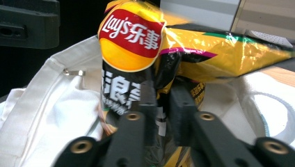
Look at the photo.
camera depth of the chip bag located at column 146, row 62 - 10.0 cm
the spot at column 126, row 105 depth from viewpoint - 10.9 cm
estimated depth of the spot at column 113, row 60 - 10.7 cm
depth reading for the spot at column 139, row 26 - 9.9 cm
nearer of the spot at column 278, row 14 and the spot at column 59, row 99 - the spot at column 59, row 99
